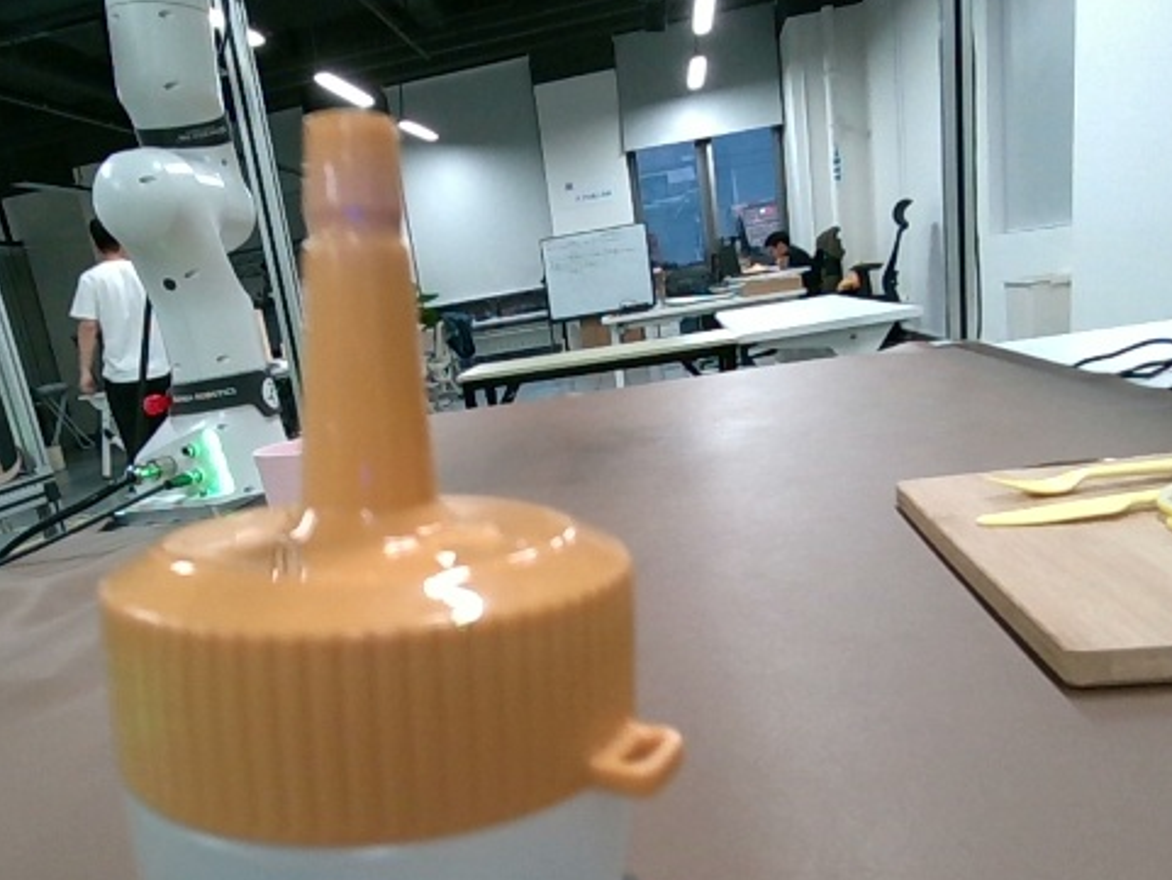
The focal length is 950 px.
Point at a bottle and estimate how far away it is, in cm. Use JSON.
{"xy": [386, 754], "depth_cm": 8.0}
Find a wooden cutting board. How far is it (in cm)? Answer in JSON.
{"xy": [1122, 603], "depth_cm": 41.0}
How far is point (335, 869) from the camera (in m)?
0.08
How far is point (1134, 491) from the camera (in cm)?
56.9
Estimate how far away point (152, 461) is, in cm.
114.7
